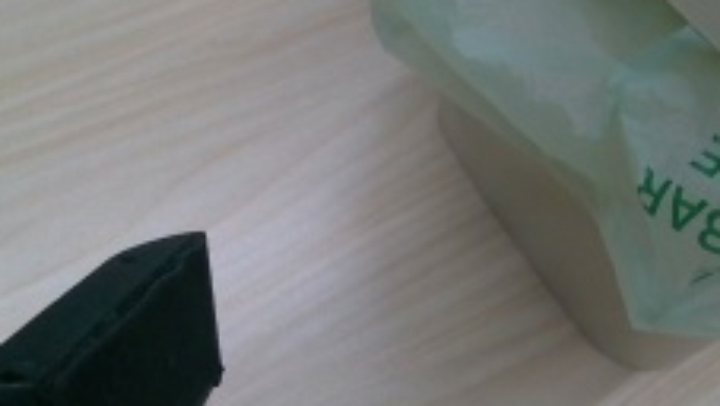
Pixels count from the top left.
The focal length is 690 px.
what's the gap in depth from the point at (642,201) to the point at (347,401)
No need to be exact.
Estimated 9 cm.
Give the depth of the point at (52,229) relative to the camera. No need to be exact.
The camera is 25 cm from the point at (52,229).
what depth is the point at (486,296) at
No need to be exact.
Maybe 24 cm.
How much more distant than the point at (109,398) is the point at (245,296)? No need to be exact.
17 cm more distance.
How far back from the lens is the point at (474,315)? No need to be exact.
The depth is 24 cm.
